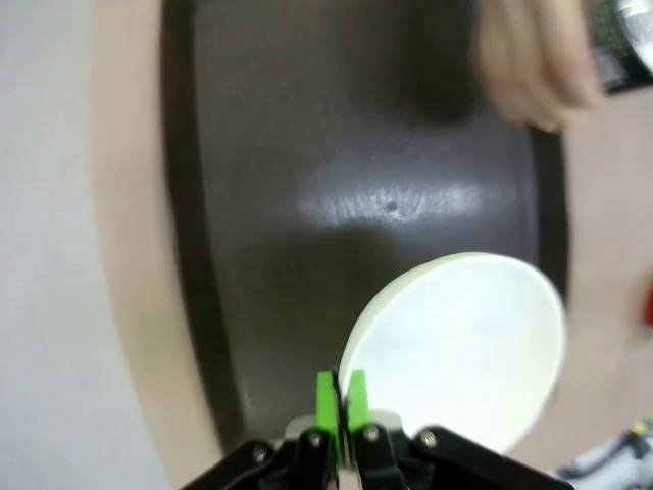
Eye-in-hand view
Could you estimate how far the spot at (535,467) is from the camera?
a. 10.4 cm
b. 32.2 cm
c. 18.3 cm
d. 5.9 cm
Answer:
b. 32.2 cm
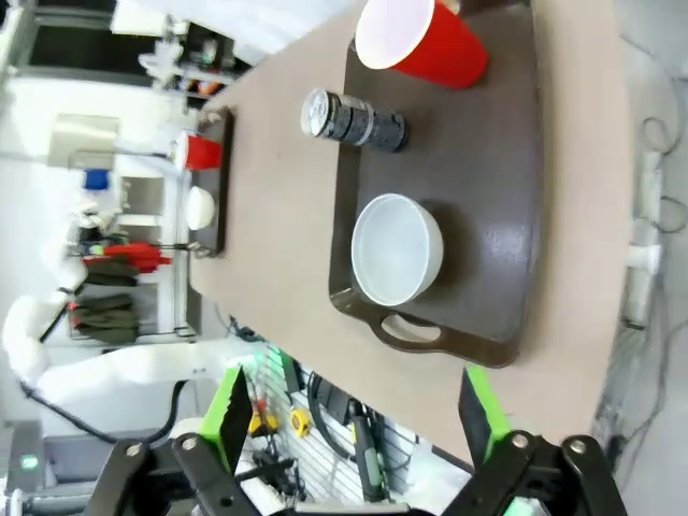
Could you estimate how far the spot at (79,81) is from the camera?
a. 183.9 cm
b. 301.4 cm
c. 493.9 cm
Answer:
b. 301.4 cm
